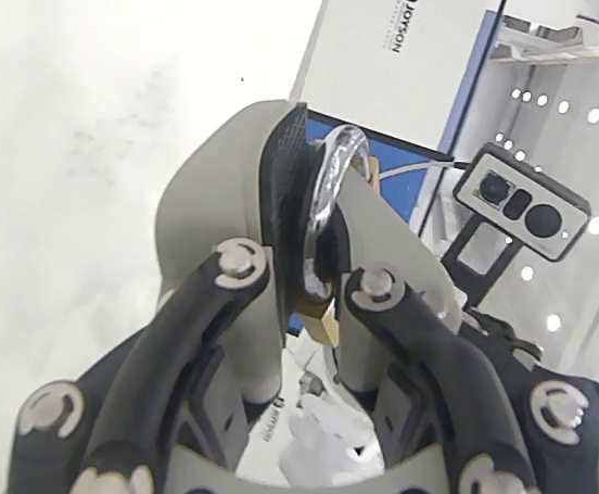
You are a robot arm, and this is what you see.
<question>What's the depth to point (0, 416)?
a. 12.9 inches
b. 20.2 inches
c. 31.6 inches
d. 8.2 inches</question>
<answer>a</answer>
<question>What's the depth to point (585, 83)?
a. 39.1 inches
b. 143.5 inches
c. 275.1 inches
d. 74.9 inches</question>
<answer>c</answer>
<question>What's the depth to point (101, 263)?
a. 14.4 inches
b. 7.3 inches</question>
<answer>a</answer>
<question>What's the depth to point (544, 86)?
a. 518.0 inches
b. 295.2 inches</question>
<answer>b</answer>
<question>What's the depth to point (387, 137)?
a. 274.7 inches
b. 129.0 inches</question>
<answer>b</answer>
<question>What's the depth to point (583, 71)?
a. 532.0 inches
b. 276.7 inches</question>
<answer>b</answer>
